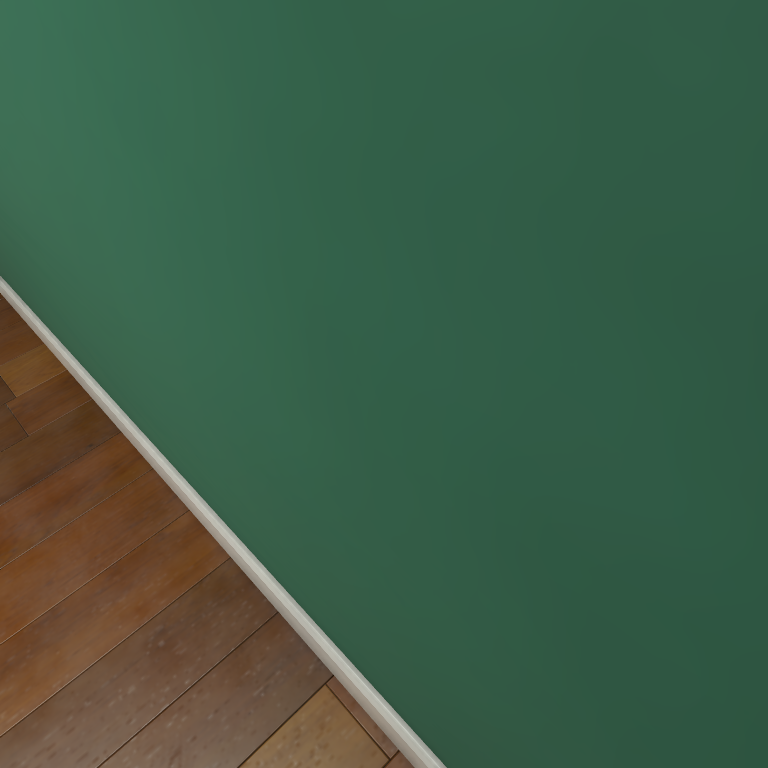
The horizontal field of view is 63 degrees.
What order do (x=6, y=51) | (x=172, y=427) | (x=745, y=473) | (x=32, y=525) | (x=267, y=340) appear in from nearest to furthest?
(x=745, y=473) < (x=267, y=340) < (x=6, y=51) < (x=172, y=427) < (x=32, y=525)

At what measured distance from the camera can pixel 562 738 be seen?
417mm

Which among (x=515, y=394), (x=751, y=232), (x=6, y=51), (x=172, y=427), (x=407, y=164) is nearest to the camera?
(x=751, y=232)

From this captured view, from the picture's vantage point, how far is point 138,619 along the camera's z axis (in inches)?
40.42

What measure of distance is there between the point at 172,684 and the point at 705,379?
986 mm

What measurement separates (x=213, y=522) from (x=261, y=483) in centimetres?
41.6

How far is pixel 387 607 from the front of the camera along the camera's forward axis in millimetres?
564

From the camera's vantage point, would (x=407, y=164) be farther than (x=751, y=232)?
Yes

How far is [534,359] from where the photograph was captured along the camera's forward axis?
9.05 inches

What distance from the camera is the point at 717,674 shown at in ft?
0.823

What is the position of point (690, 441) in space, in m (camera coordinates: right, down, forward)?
(0.096, 0.018, 0.196)

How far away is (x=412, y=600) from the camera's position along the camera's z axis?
0.498 meters

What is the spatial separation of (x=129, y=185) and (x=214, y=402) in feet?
0.777

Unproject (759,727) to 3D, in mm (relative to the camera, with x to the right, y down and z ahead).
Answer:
(150, 137, 249)

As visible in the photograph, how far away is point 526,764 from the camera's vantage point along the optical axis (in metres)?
0.508

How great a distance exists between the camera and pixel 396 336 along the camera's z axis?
0.295 meters

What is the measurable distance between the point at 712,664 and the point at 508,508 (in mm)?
103

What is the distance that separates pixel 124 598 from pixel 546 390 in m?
1.025

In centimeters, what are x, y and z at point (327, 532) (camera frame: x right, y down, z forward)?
(-5.2, 13.7, 57.8)

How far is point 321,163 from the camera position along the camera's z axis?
26.4cm

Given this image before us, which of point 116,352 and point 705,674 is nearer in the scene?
point 705,674

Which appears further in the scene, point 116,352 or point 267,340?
point 116,352

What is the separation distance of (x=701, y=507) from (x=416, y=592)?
1.008ft
